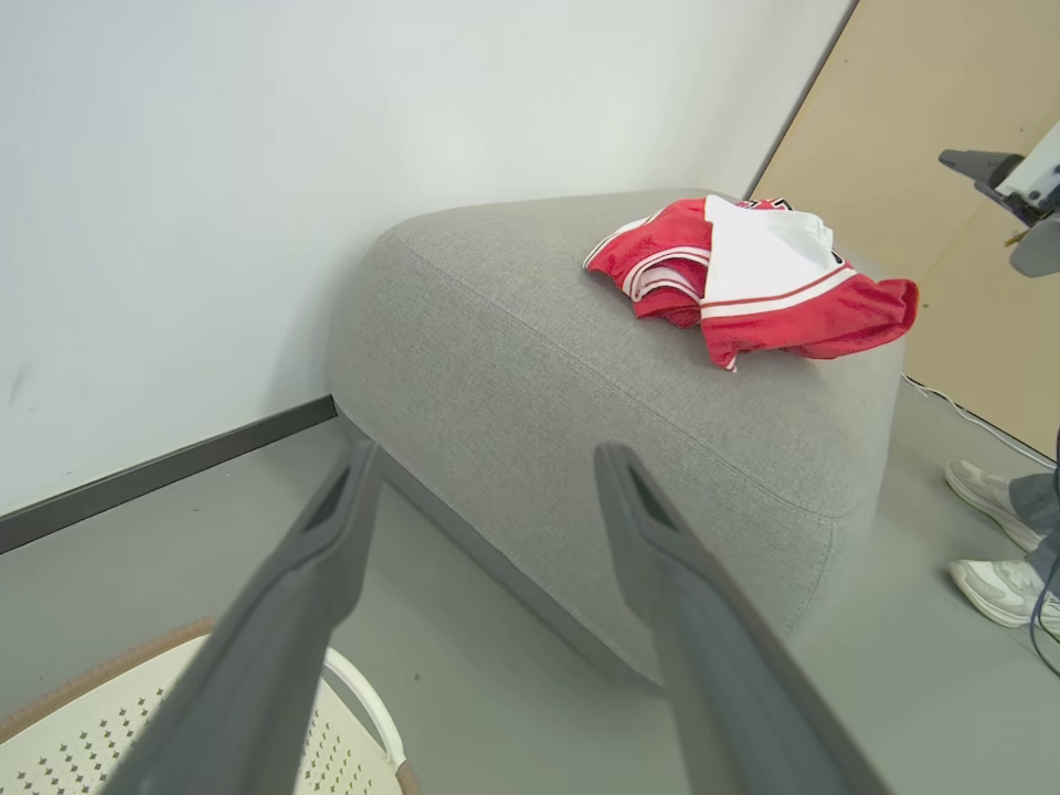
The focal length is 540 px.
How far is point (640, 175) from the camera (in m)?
1.05
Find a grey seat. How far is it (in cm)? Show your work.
Position in the image: (500, 368)
Opposite edges: (397, 226), (838, 574)
Span in pixels = √((838 − 397)² + (574 − 226)²) = 562 px
Real span ≈ 49.2 cm
Distance = focal length × real span / span in pixels = 540 × 49.2 / 562 = 47.3 cm
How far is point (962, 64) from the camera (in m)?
1.26
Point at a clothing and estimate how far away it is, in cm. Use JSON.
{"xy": [725, 266], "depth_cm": 43.1}
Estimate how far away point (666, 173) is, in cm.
113.3
